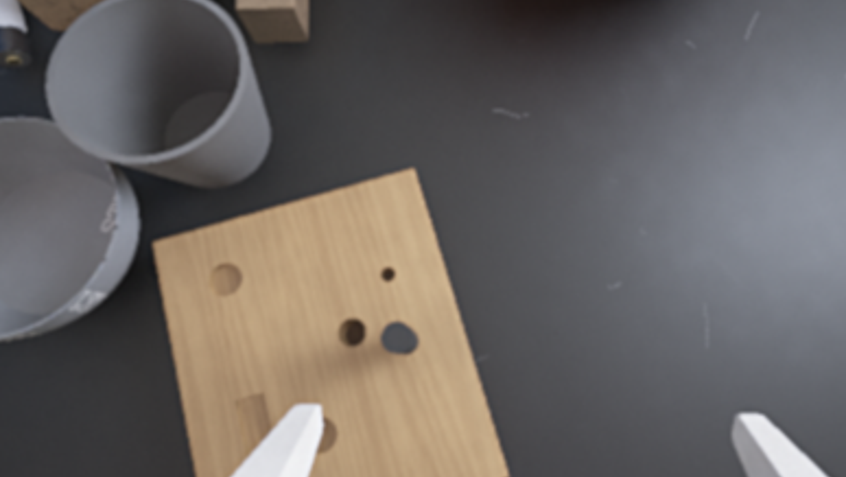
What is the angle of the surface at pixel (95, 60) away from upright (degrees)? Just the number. 10
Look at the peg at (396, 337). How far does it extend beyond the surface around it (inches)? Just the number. 2
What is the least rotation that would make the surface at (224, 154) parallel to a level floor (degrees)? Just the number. 81
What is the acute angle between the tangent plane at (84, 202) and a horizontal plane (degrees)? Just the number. 0
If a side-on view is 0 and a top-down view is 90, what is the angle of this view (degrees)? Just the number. 78
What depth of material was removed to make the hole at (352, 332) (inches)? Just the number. 1
